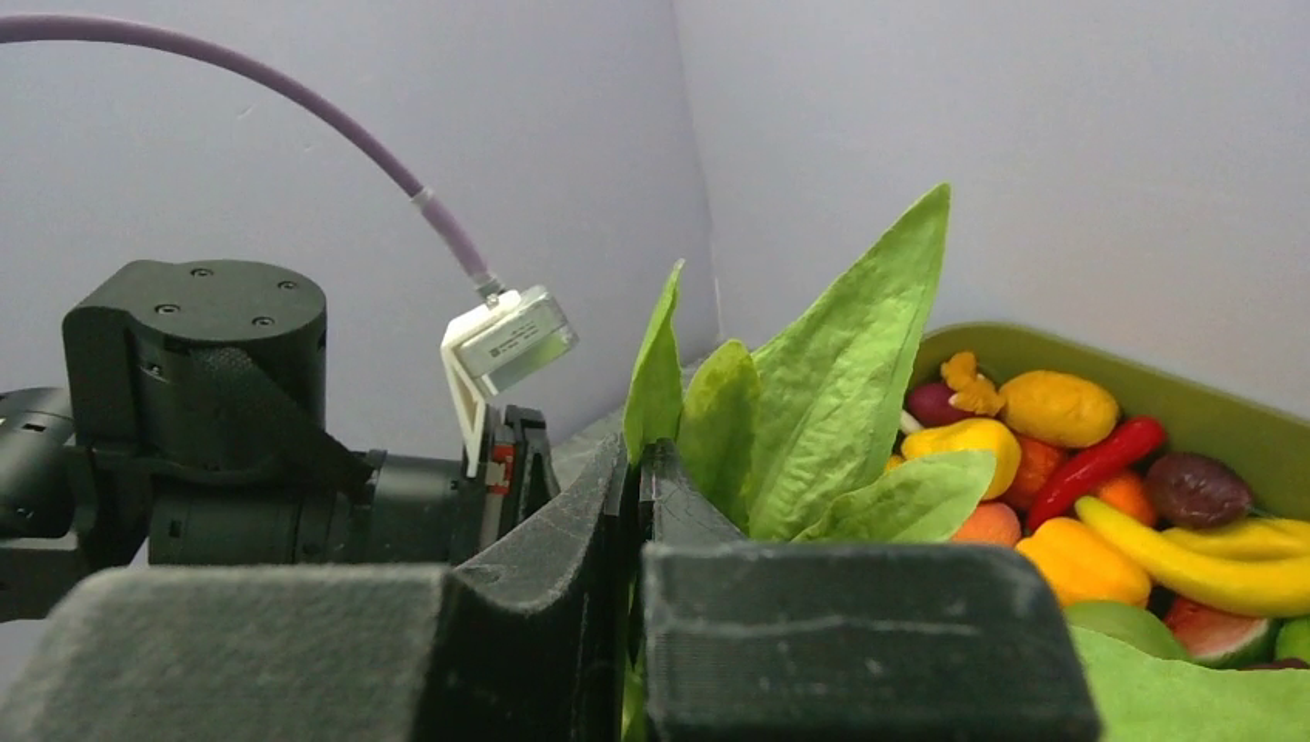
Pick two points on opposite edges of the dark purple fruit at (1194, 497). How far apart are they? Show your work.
Actual span ~ 5.4 cm
Edge pixels: (1180, 526), (1213, 460)
Span in pixels = sqrt((1213 - 1180)**2 + (526 - 460)**2) = 74 px
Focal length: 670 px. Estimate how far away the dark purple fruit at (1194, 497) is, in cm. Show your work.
Distance from the camera = focal length * actual span / span in pixels = 670 * 5.4 / 74 = 48.9 cm
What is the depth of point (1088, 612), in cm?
42.5
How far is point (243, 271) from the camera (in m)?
0.237
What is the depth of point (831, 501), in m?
0.168
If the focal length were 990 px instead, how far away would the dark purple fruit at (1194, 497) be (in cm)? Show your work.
Distance from the camera = focal length * actual span / span in pixels = 990 * 5.4 / 74 = 72.2 cm
